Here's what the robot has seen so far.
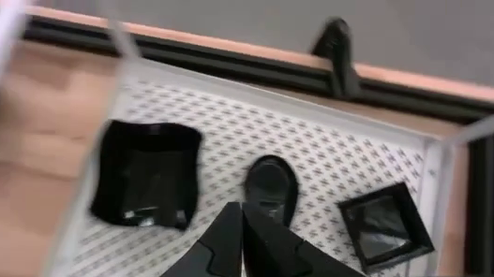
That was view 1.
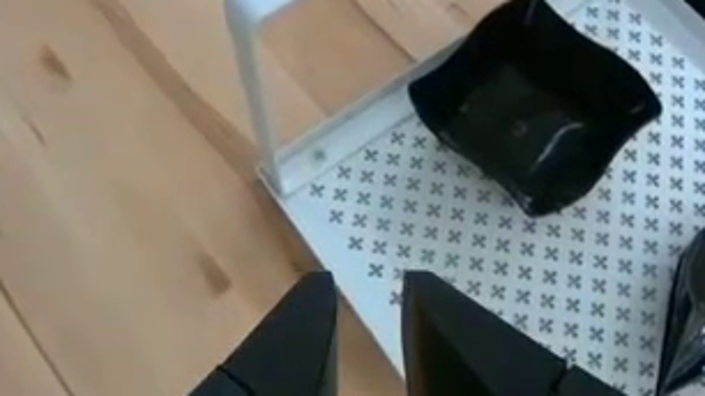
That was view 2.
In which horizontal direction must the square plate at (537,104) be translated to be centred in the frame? Left.
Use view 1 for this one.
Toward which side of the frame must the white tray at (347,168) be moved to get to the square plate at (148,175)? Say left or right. Left.
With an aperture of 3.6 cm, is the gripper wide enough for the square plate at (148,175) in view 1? No.
